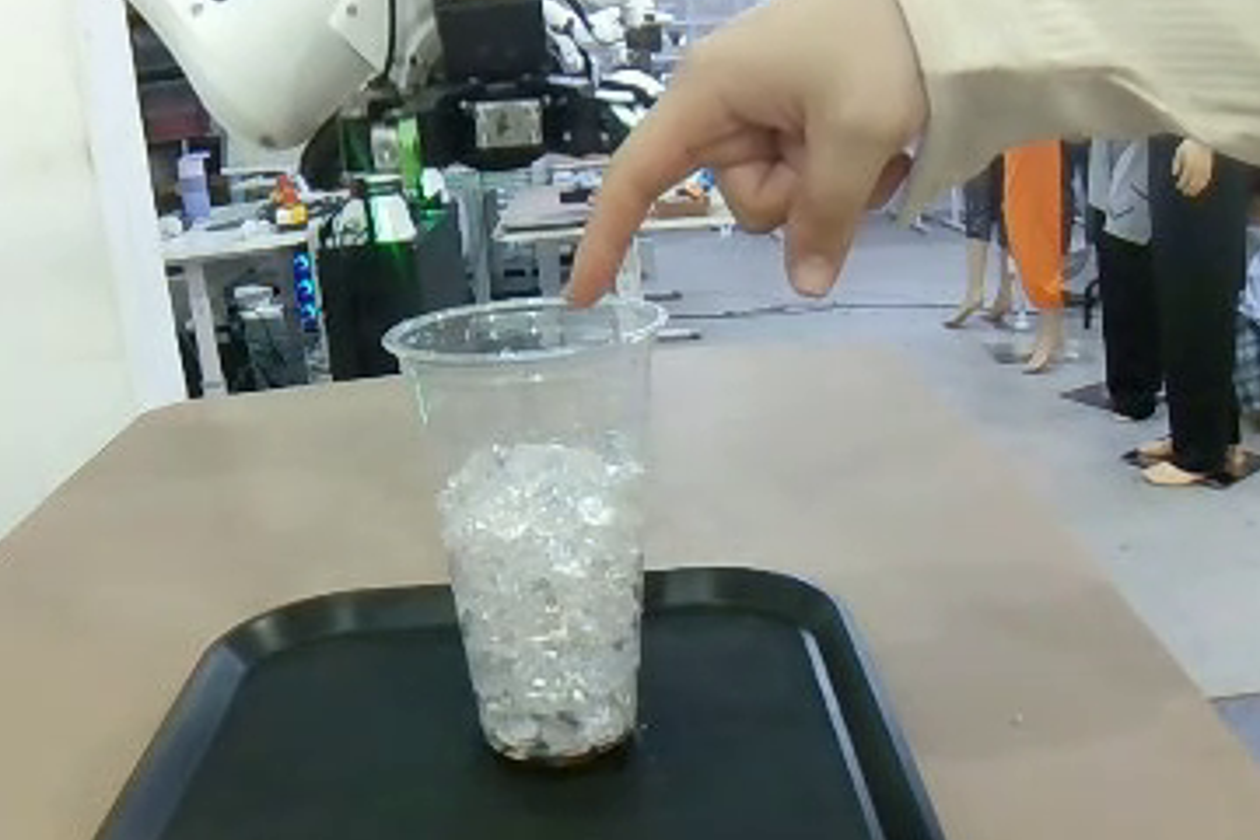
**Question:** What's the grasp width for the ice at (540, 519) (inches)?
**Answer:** 2.3 in.

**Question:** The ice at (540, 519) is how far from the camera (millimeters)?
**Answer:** 375 mm.

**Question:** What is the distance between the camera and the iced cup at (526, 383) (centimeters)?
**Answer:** 35.6 cm.

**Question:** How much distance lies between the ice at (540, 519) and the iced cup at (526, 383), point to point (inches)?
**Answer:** 1.7 in.

